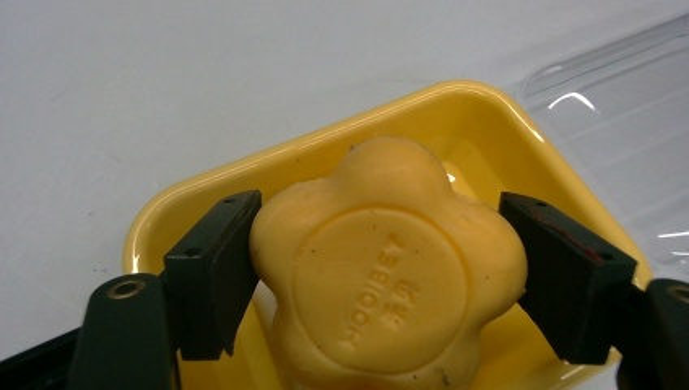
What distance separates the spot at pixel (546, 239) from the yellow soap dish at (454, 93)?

2.4 in or so.

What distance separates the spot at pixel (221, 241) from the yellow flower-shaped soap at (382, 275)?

1.3 in or so.

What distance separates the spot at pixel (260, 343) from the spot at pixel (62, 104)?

5.8 in or so.

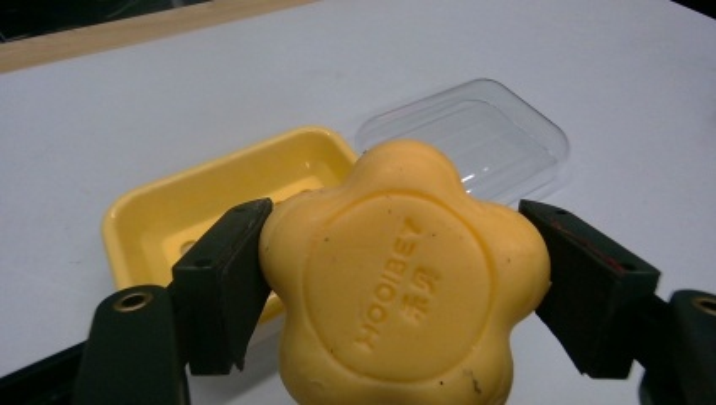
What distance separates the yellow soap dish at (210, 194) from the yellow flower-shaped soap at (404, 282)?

6.4 in or so.

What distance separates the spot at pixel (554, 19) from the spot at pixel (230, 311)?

17.6 in or so.

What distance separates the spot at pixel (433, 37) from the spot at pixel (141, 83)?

10.1 in or so.

